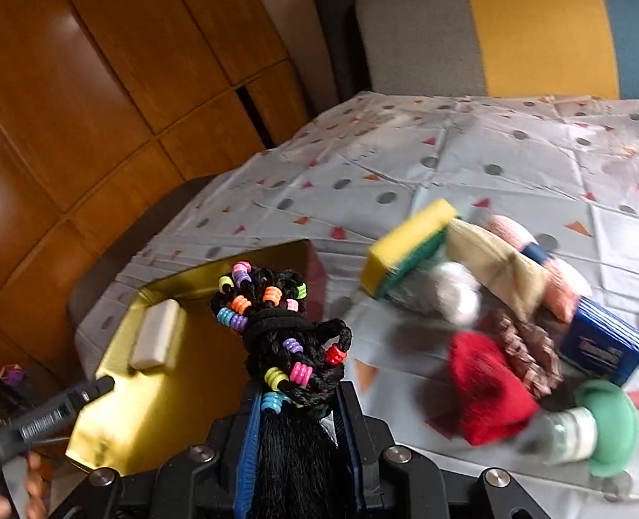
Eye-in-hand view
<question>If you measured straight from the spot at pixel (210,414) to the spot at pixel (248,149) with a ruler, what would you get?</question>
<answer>1129 mm.</answer>
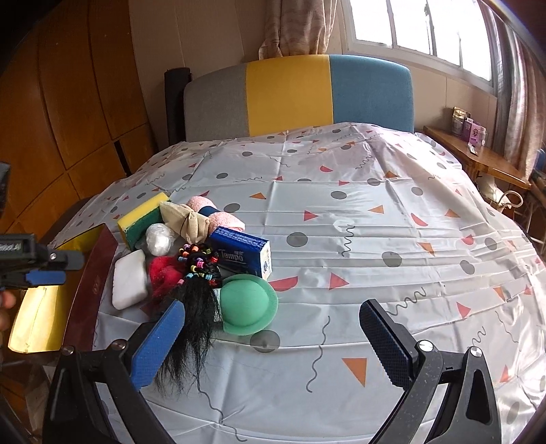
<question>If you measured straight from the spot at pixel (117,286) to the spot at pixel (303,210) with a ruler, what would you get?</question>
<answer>319 mm.</answer>
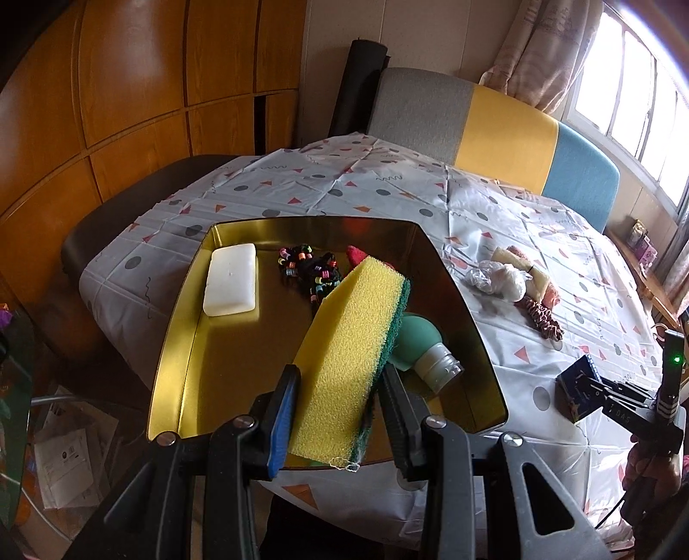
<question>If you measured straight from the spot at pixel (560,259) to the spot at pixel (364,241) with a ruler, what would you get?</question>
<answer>518 mm.</answer>
